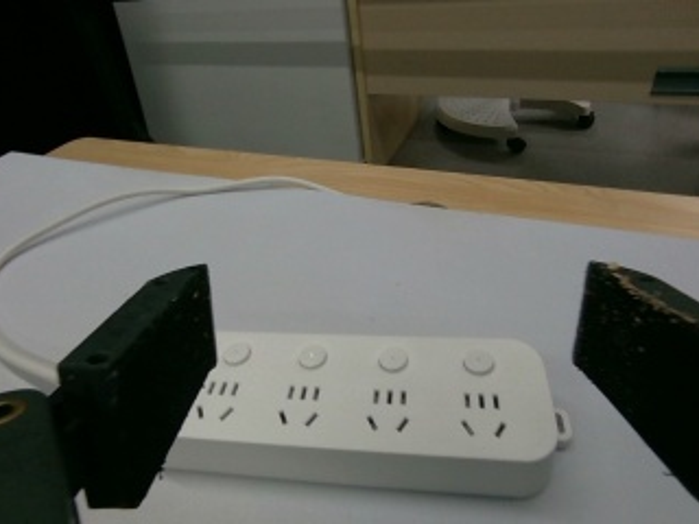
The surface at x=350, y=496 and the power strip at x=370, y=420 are 3.8 cm apart.
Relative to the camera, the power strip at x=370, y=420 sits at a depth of 21.8 cm.
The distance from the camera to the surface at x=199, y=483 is 23.5 cm.
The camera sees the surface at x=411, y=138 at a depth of 186.6 cm.
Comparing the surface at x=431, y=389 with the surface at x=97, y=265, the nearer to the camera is the surface at x=431, y=389.
